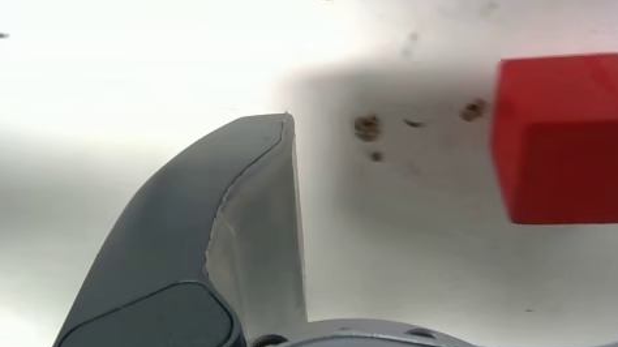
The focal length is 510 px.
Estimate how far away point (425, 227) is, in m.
0.225
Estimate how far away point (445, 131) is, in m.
0.194
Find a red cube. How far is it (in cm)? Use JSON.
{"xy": [583, 125], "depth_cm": 13.6}
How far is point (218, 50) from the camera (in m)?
0.187
